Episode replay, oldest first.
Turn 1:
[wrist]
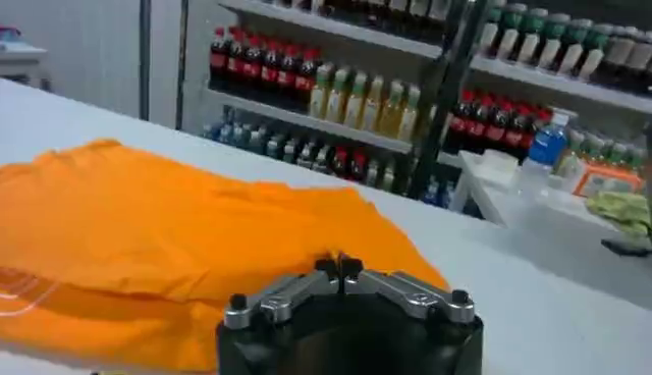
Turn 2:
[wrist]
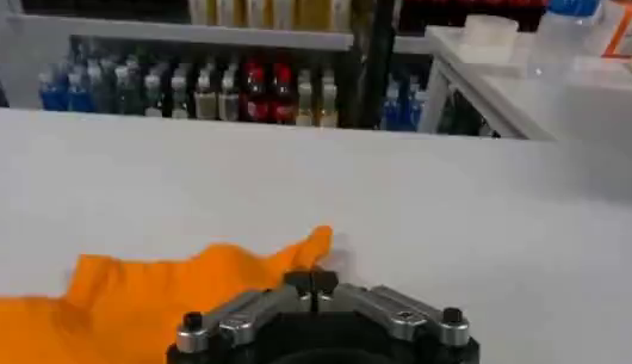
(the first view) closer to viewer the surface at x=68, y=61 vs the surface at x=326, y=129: the surface at x=326, y=129
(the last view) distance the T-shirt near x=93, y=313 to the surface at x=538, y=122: 0.49 metres
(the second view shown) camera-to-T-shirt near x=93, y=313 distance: 0.20 metres
